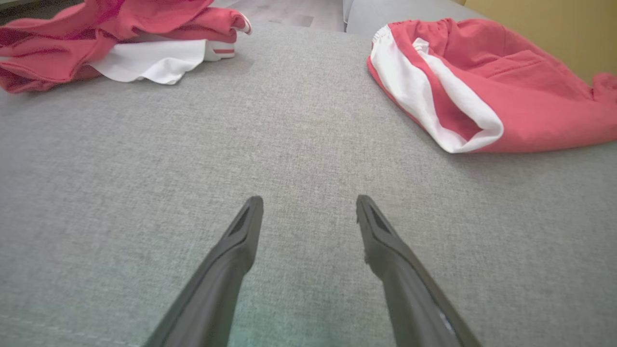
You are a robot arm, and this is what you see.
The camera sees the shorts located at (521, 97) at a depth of 193 mm.
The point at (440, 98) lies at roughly 172 mm from the camera.
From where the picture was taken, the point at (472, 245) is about 130 mm away.
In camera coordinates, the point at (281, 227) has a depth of 127 mm.
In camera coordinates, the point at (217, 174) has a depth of 141 mm.
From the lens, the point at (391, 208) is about 138 mm away.
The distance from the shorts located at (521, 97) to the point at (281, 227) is 229 mm.
